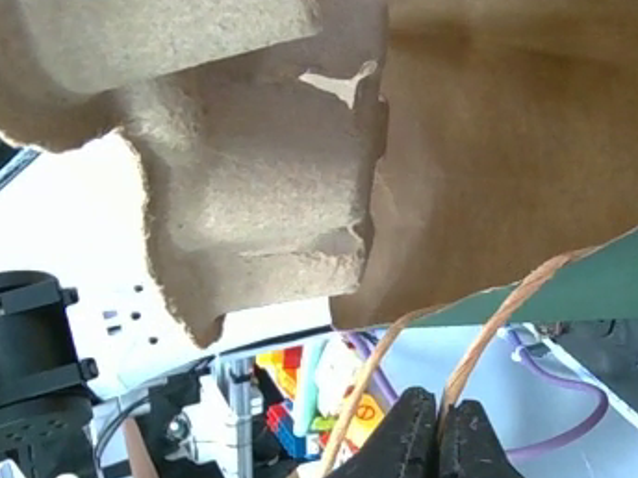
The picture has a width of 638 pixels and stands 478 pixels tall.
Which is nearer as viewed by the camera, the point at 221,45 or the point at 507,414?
the point at 221,45

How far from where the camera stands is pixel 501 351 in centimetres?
68.8

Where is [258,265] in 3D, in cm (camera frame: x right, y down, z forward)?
(-1.4, 0.7, 20.1)

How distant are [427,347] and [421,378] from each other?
4.3cm

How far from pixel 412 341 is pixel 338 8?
2.258ft

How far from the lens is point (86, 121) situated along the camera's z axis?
0.455 feet

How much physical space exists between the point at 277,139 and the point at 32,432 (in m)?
0.372

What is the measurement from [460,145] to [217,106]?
11.4 cm

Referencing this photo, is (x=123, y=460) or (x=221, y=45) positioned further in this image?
(x=123, y=460)

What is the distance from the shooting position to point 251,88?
0.180 m

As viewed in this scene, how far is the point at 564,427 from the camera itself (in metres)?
0.617

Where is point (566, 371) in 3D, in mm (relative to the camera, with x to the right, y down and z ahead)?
(194, 104, 599)

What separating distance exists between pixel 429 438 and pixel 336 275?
0.105 metres

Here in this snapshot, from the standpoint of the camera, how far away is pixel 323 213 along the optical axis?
0.601ft

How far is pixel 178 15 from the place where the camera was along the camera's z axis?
12.4 cm

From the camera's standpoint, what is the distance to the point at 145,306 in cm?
50.0

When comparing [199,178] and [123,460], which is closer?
[199,178]

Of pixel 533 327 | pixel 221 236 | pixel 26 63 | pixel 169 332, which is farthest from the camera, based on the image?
pixel 533 327

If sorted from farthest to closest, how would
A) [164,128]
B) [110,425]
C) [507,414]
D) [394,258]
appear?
[110,425], [507,414], [394,258], [164,128]

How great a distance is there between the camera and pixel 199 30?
0.126 m

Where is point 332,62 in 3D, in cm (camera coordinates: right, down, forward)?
(0.4, -4.1, 19.0)

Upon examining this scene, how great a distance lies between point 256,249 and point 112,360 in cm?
32.3

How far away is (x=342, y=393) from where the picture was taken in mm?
987
